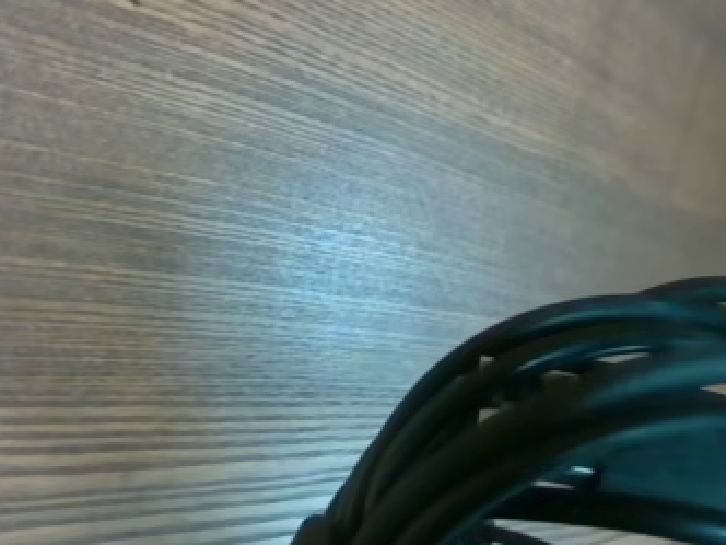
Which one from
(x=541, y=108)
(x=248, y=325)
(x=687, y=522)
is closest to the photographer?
(x=687, y=522)

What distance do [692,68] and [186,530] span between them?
1.261ft

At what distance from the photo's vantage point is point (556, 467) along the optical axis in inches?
3.29

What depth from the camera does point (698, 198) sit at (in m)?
0.462

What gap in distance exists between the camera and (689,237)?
464 mm

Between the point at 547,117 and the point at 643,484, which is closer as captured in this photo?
the point at 643,484

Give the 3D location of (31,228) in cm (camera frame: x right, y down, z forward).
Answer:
(-9.9, -1.3, 21.3)

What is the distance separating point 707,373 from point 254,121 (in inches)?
7.81

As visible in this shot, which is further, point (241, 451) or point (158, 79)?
point (241, 451)

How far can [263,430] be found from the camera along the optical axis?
27.7cm

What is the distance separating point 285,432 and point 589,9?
257 millimetres

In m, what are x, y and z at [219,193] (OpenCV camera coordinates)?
(-0.050, -0.027, 0.250)

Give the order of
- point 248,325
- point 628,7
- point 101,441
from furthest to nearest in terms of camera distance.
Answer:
point 628,7 > point 248,325 > point 101,441

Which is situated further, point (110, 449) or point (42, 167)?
point (110, 449)

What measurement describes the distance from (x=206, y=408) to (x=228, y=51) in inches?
4.97

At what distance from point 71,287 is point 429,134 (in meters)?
0.160

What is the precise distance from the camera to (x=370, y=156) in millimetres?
289

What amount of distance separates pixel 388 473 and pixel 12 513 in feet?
0.582

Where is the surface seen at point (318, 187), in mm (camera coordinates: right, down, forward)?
(-17, -32, 275)

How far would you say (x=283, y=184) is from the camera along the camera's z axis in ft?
0.872

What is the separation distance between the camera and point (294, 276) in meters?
0.275

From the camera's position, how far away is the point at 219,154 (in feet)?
0.813

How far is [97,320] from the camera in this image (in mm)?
229
